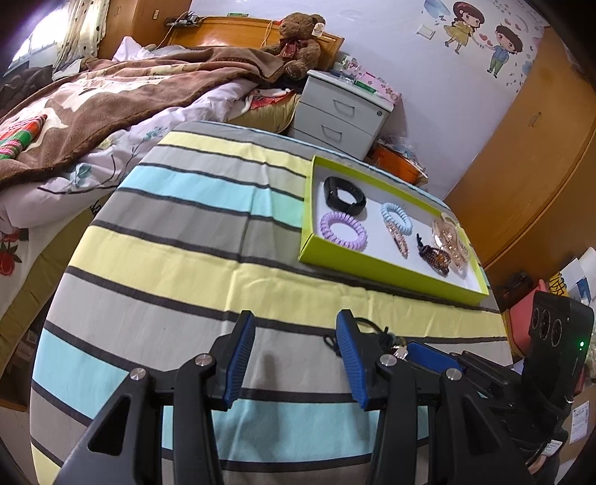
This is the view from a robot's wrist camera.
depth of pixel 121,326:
11.9cm
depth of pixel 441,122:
98.8cm
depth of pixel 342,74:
85.6cm
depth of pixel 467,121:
89.2cm
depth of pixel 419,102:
97.0cm
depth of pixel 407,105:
101.5cm
